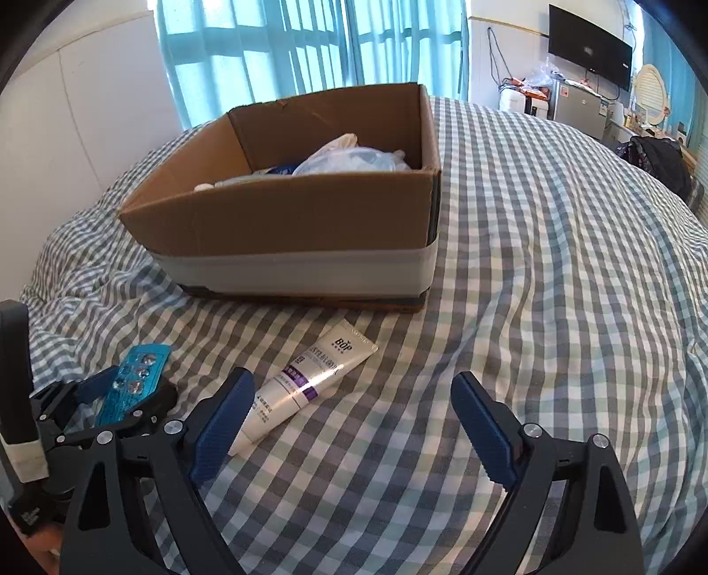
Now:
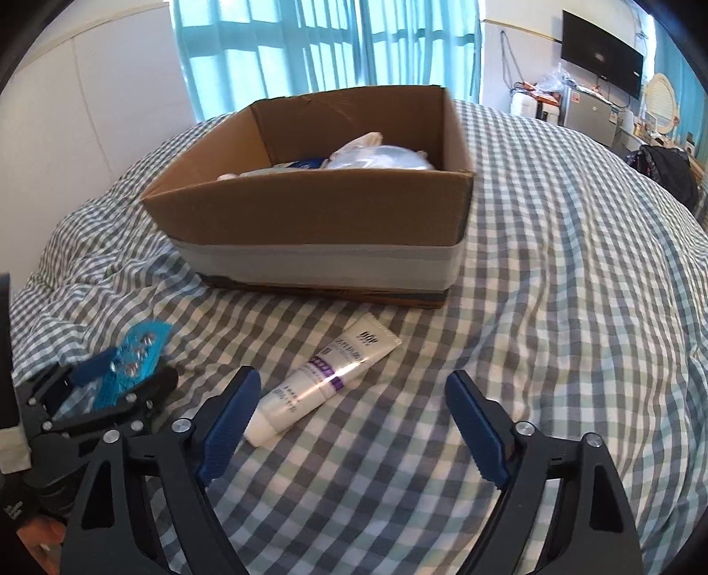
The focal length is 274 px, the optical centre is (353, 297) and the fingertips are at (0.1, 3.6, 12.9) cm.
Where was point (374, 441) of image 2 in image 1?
[348, 450]
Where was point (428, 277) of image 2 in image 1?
[401, 280]
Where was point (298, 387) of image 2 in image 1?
[271, 397]
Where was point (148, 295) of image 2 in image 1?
[133, 307]
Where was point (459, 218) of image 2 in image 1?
[428, 218]
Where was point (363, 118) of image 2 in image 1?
[340, 120]
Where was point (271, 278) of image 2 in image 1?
[247, 287]
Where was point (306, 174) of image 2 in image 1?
[278, 181]
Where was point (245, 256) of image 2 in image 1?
[219, 267]
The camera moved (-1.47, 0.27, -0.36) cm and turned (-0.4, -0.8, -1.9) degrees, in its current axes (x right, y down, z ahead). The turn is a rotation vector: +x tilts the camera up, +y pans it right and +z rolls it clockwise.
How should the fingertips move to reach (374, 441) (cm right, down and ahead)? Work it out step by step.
Same point in image 1: (348, 450)
Lens distortion: too large to triangulate
Estimated depth ≈ 13.2 cm
Right of the camera ≈ 1.1 cm
Down from the camera ≈ 7.7 cm
Offset = (right, down, depth) − fingertips = (1.1, 7.7, 13.2) − (0.1, 3.6, 12.9) = (1.0, 4.1, 0.3) cm
Between the fingers? no
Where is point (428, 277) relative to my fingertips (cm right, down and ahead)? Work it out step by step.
Same point in image 1: (401, 280)
Lens distortion: too large to triangulate
Estimated depth ≈ 16.0 cm
Right of the camera = (x − centre x) × depth ÷ focal length = (428 − 353) × 16.0 ÷ 274 = 4.4 cm
Down from the camera = (y − centre y) × depth ÷ focal length = (277 − 297) × 16.0 ÷ 274 = -1.2 cm
Offset = (right, down, depth) − fingertips = (4.4, -1.2, 16.0) − (0.1, 3.6, 12.9) = (4.3, -4.8, 3.1) cm
Between the fingers? no
